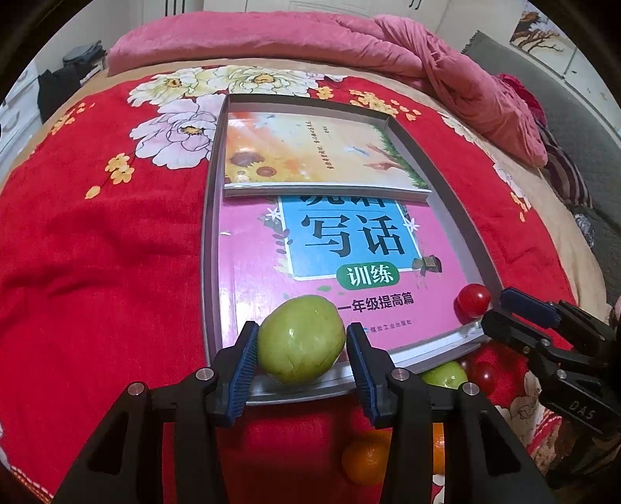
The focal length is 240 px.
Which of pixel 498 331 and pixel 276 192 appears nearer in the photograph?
pixel 498 331

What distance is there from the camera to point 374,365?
83 mm

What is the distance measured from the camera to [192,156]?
7.79 inches

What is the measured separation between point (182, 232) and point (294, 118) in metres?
0.193

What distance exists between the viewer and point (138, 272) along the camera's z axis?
5.42 inches

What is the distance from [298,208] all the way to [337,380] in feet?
0.423

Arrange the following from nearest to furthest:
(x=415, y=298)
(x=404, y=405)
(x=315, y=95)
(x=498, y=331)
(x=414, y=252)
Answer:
(x=404, y=405), (x=498, y=331), (x=415, y=298), (x=414, y=252), (x=315, y=95)

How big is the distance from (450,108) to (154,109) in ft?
2.358

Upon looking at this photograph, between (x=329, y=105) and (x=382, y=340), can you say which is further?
(x=329, y=105)

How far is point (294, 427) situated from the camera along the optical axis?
0.109 m

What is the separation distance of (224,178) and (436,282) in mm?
193

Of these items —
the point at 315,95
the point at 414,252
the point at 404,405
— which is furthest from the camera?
the point at 315,95

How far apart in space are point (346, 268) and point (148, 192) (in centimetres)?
16.9

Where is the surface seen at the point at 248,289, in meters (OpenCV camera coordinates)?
(-0.039, 0.023, 0.146)

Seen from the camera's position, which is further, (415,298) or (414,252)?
(414,252)

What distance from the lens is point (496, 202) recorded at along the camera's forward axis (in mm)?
283

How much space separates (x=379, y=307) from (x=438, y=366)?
5.9 cm

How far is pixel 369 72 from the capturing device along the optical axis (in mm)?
545

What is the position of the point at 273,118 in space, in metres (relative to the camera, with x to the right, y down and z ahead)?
(-0.042, -0.156, 0.248)

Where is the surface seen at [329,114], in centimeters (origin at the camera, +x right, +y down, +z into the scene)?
(2.6, -18.0, 27.8)

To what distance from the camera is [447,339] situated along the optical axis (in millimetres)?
156

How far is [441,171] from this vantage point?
28.1cm

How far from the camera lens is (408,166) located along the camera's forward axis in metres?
0.256
